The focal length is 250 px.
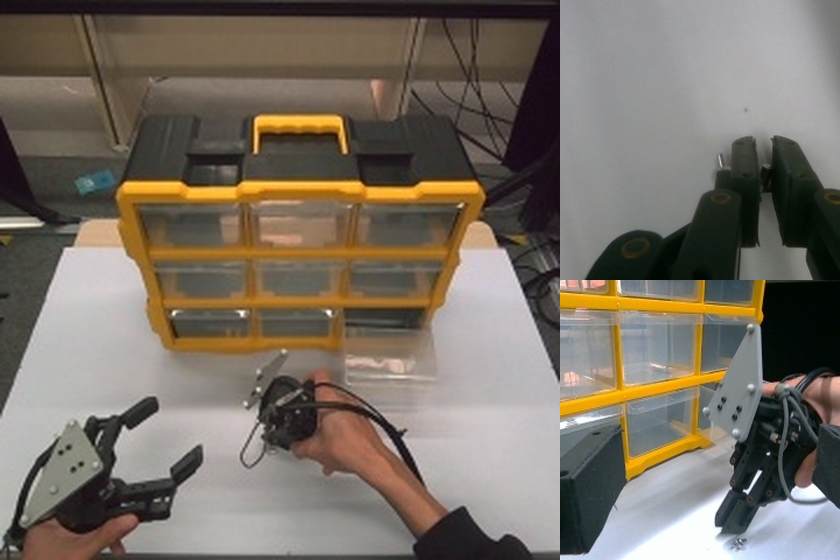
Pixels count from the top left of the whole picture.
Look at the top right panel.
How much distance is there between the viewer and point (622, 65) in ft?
0.432

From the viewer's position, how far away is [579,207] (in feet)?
0.421

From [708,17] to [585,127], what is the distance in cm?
8.1

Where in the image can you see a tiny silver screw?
(763, 172)

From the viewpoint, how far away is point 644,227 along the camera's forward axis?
0.399 feet

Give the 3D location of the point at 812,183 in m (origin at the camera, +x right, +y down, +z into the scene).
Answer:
(0.032, 0.012, 0.068)

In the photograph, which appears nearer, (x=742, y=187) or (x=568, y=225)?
(x=742, y=187)

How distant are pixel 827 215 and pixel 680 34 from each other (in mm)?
108

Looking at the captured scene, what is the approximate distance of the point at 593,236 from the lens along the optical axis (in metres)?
0.126

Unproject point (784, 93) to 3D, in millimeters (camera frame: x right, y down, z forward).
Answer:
(40, -22, 116)

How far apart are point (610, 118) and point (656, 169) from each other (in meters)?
0.034

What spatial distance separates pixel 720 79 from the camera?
122 mm

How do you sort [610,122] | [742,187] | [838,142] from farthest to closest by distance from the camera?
[610,122] > [838,142] > [742,187]

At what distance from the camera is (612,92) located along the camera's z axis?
13.1 centimetres

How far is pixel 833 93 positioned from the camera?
11.2cm

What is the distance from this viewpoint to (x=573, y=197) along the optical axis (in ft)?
0.424

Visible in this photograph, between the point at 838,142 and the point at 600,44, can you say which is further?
the point at 600,44
